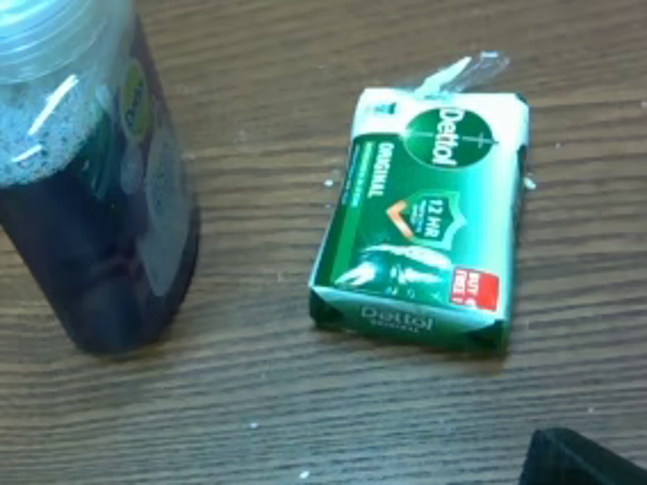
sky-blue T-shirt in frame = no
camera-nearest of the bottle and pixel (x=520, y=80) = the bottle
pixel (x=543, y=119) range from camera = 29.3 centimetres
